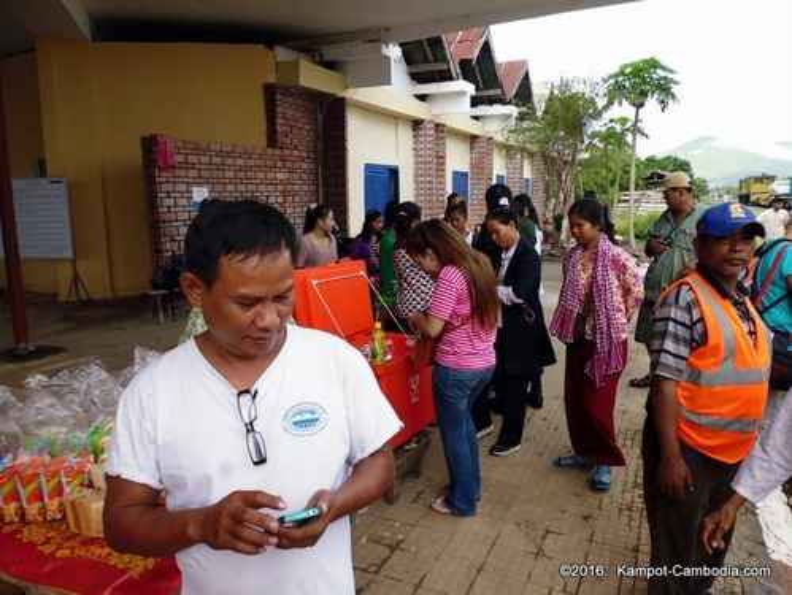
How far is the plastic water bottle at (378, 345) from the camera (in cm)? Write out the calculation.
Edge pixels: (378, 321), (378, 364)
Real span ≈ 25.5 cm
Span in the image = 364 − 321 = 43 px
Focal length ≈ 560 px
Distance from the camera = focal length × real span ÷ span in the image = 560 × 25.5 ÷ 43 = 332.1 cm
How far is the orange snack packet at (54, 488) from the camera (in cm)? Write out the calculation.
Edge pixels: (53, 458), (51, 520)
Real span ≈ 23.6 cm
Span in the image = √((53 − 51)² + (520 − 458)²) = 62 px
Distance from the camera = focal length × real span ÷ span in the image = 560 × 23.6 ÷ 62 = 213.2 cm
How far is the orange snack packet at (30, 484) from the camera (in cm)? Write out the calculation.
Edge pixels: (31, 456), (29, 521)
Real span ≈ 24.6 cm
Span in the image = √((31 − 29)² + (521 − 456)²) = 65 px
Distance from the camera = focal length × real span ÷ span in the image = 560 × 24.6 ÷ 65 = 211.9 cm
